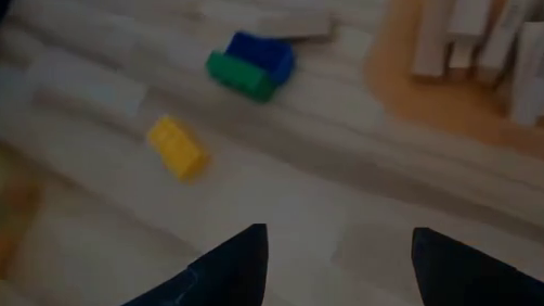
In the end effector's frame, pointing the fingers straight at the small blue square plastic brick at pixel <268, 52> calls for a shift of 51 mm left and 50 mm up.
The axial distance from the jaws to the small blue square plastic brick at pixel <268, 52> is 252 mm.
